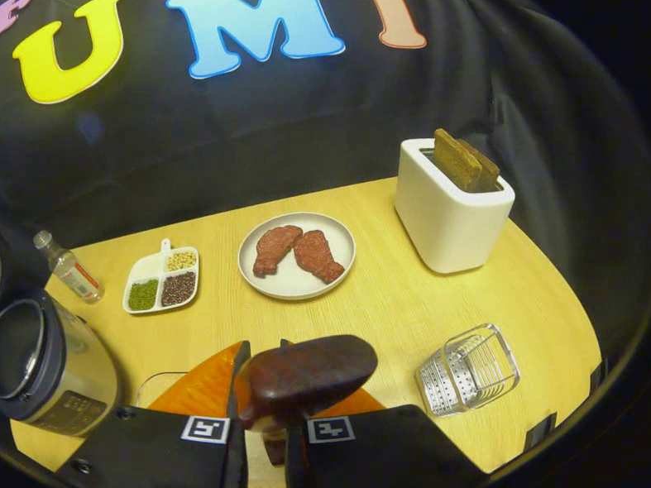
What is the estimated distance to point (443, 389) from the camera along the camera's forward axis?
22.3 centimetres

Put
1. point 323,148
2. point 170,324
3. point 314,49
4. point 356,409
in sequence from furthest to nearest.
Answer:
point 323,148, point 314,49, point 170,324, point 356,409

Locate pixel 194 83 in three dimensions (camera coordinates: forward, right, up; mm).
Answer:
(411, -253, 391)

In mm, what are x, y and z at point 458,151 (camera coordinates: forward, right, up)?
(305, 187, 134)

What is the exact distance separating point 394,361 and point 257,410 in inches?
11.62

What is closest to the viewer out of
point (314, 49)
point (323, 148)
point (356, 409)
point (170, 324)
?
point (356, 409)

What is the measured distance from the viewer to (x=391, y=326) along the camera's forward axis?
35.0cm

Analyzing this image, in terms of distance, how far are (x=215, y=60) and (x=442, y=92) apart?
642 mm

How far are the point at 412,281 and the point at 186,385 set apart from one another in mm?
378

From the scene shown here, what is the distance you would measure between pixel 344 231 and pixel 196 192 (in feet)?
1.26

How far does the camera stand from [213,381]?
0.09 m

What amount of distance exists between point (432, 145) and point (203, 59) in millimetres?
498

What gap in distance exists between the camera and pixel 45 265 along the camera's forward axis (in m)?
0.50

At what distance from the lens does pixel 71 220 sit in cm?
48.3

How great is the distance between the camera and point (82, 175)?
429 millimetres

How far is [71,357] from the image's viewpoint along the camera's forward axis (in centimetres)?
16.1

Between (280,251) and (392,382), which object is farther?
(280,251)

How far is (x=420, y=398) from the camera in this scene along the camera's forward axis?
25.8 centimetres

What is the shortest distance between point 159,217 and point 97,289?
28.2 cm

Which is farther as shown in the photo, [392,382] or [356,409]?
[392,382]

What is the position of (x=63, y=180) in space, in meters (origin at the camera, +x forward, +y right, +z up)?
(0.406, -0.656, 0.187)

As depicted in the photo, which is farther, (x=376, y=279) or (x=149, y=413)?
(x=376, y=279)

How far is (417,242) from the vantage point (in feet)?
1.45
